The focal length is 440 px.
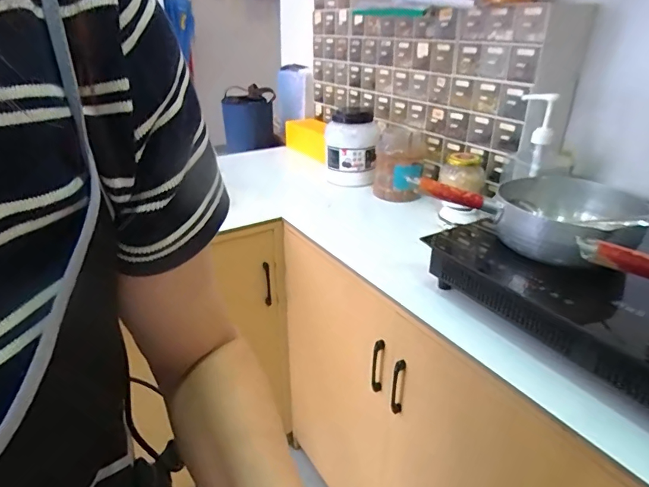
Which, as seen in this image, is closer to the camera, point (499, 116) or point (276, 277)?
point (499, 116)

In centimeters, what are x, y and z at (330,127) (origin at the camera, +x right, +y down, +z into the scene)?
(1.9, -34.7, 133.0)

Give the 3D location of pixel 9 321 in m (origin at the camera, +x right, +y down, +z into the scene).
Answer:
(-0.121, 0.030, 0.170)

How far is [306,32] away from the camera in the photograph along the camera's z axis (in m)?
2.038

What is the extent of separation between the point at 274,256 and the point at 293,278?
0.274ft

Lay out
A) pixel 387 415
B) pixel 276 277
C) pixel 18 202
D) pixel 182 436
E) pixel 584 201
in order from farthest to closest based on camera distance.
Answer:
pixel 276 277, pixel 387 415, pixel 584 201, pixel 182 436, pixel 18 202

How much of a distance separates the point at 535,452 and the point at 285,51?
2.033 m

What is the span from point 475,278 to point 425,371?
274mm

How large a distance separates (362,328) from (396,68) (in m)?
0.802

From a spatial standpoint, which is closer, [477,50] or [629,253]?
[629,253]

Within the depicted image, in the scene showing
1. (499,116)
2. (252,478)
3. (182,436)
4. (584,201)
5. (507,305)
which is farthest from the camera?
(499,116)

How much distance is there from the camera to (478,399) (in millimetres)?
807

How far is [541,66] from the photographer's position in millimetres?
1132

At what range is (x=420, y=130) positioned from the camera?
51.68 inches

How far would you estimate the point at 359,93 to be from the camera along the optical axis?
59.13 inches

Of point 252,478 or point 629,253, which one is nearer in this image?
point 252,478

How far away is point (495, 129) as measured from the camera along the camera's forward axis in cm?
107.0

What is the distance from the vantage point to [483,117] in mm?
1093

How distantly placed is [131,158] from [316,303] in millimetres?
876

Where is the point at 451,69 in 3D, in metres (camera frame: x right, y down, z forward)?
(0.340, -0.466, 1.182)

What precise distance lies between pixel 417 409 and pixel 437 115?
0.790 meters

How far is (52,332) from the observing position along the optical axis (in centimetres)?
17.4

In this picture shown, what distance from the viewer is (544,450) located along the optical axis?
0.729m
